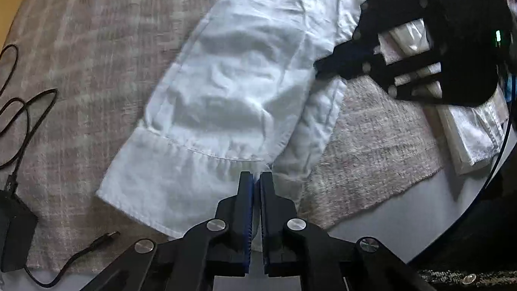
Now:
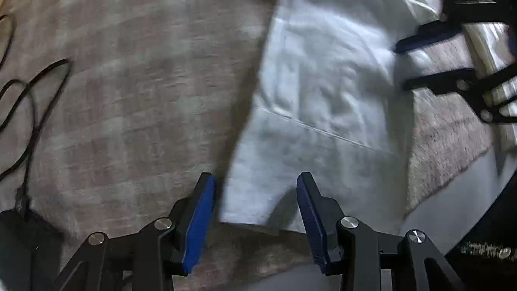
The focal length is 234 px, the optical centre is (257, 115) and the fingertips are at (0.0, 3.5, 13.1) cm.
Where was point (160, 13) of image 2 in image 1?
[120, 61]
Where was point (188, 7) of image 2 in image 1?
[140, 57]
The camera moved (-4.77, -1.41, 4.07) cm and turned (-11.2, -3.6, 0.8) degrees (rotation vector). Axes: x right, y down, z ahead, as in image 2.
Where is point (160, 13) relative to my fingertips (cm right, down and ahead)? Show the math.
Same point in image 1: (120, 61)
Lens distortion: too large to triangulate
Depth ≈ 13.1 cm
Right of the camera ≈ -6.3 cm
Down from the camera ≈ -6.6 cm
From the fingertips = (right, down, depth) − fingertips = (-6.3, -6.6, 13.1) − (0.0, 3.5, 13.1) = (-6.3, -10.1, 0.0) cm
Between the fingers? no
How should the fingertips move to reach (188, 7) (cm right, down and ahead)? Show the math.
Same point in image 1: (140, 57)
Lens distortion: too large to triangulate
Depth ≈ 13.4 cm
Right of the camera ≈ -4.4 cm
Down from the camera ≈ -6.9 cm
From the fingertips = (right, down, depth) − fingertips = (-4.4, -6.9, 13.4) − (0.0, 3.5, 13.1) = (-4.4, -10.4, 0.3) cm
Between the fingers? no
